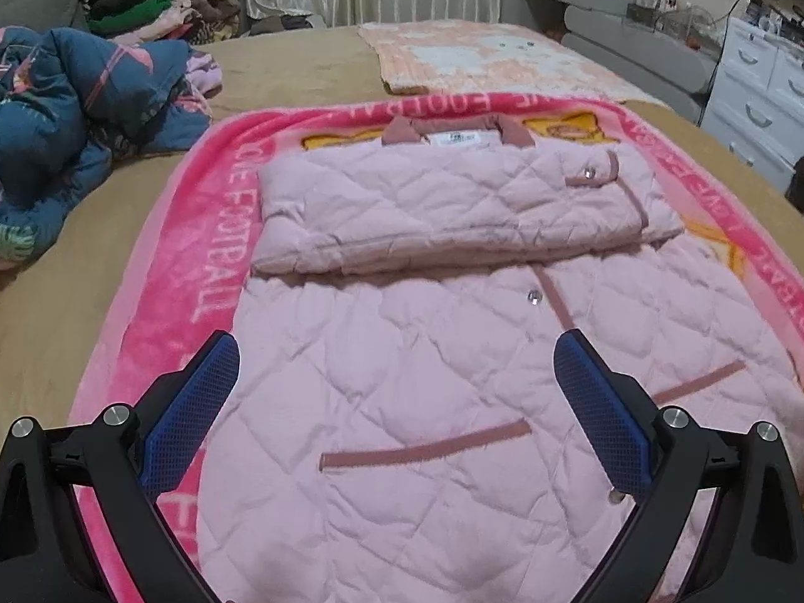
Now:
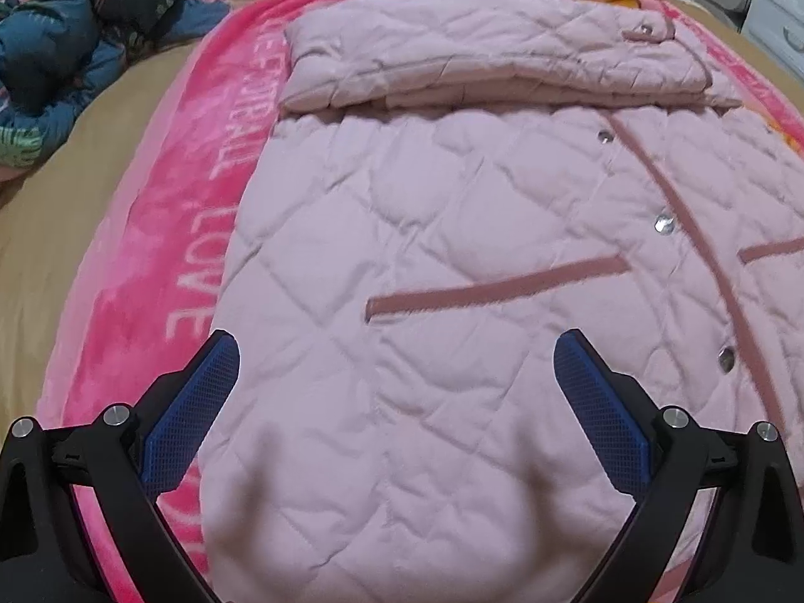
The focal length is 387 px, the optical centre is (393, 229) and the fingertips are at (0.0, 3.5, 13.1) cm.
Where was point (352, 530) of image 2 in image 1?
out of view
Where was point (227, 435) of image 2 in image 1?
[220, 544]
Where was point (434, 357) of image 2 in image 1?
[367, 500]
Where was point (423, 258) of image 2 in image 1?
[364, 423]
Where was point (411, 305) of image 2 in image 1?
[352, 461]
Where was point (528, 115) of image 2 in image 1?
[466, 279]
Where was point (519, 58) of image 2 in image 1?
[458, 233]
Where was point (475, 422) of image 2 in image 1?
[395, 545]
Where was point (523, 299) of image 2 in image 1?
[436, 460]
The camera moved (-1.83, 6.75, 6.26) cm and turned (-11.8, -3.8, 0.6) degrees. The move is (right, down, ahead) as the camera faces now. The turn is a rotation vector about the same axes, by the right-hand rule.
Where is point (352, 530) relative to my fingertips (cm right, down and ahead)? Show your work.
In image 1: out of view, so can't triangulate
Depth by eye ≈ 12.0 cm
Right of the camera ≈ -1.6 cm
Down from the camera ≈ 12.1 cm
From the fingertips = (right, down, depth) - fingertips = (-1.6, 12.1, 12.0) - (0.0, 3.5, 13.1) = (-1.6, 8.6, -1.1) cm
Is that point where the fingertips would close? no
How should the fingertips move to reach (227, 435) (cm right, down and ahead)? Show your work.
In image 1: (220, 544)
Lens distortion: too large to triangulate
Depth by eye ≈ 14.7 cm
Right of the camera ≈ -7.6 cm
Down from the camera ≈ 9.5 cm
From the fingertips = (right, down, depth) - fingertips = (-7.6, 9.5, 14.7) - (0.0, 3.5, 13.1) = (-7.6, 6.0, 1.6) cm
Is that point where the fingertips would close? no
